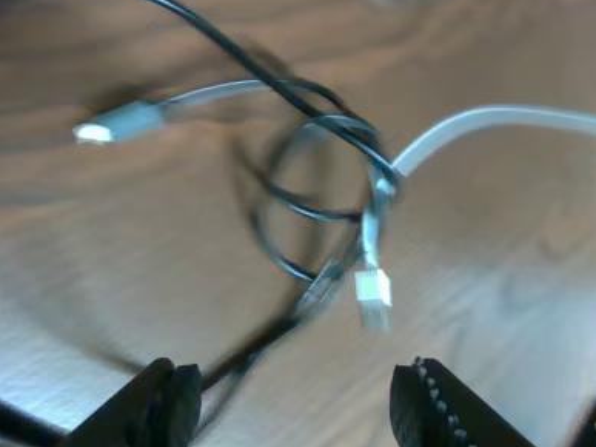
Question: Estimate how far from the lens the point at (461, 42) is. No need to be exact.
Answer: The depth is 35 cm.

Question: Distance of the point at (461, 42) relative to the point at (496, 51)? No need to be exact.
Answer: ~5 cm

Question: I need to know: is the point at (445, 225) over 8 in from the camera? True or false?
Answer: true

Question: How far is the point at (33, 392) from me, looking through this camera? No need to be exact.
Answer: Roughly 18 cm.

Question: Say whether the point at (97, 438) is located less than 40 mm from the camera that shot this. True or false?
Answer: false

